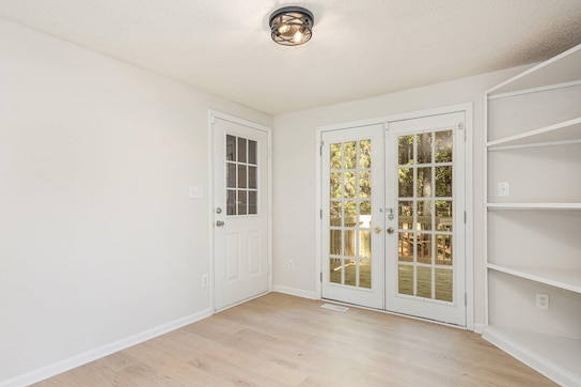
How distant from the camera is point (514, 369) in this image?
2.27 metres

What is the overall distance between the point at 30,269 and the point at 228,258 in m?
1.84

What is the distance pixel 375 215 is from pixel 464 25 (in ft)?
6.30

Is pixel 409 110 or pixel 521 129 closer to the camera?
pixel 521 129

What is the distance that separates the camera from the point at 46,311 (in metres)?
2.14

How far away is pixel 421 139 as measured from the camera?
10.7 feet

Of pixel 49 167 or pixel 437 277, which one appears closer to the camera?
pixel 49 167

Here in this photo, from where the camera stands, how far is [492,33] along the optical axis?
2.26 metres

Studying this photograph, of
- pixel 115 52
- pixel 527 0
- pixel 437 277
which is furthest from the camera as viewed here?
pixel 437 277

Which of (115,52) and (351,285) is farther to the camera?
(351,285)

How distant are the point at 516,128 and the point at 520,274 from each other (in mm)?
1219

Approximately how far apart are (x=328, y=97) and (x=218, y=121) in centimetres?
124

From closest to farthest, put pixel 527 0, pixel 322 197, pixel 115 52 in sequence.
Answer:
pixel 527 0 < pixel 115 52 < pixel 322 197

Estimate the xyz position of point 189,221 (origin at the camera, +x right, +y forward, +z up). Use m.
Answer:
(-1.01, 3.16, -0.28)

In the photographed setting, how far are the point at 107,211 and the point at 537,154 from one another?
3527 mm

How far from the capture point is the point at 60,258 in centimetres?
222

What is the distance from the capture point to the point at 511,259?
2785 millimetres

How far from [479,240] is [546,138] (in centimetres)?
99

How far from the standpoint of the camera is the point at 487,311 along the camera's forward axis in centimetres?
281

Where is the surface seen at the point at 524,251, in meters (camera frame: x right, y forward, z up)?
(1.97, 2.73, -0.49)

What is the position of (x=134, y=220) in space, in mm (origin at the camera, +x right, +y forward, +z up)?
(-1337, 2684, -234)

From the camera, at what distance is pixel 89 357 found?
2.33 m

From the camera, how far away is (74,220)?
7.54 feet
